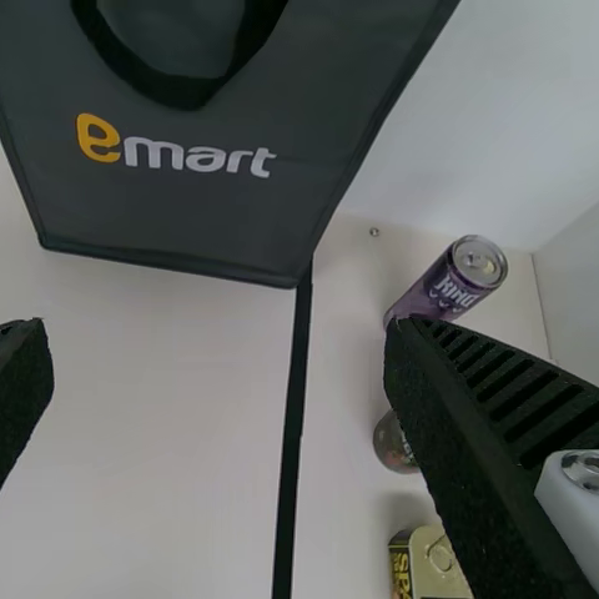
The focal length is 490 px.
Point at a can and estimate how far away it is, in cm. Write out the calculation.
Location: (469, 271)
Edges: (426, 271), (467, 311)
Size in the image = sqrt((467 - 426)^2 + (311 - 271)^2) = 57 px
Real size: about 5.3 cm
Distance = focal length * real size / size in the image = 490 * 5.3 / 57 = 45.6 cm
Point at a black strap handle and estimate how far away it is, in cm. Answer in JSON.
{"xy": [181, 92], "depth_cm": 31.3}
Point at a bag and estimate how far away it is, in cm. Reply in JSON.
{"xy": [192, 136], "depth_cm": 35.5}
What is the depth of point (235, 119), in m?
0.338
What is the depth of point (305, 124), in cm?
34.2
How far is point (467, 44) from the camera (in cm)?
42.1
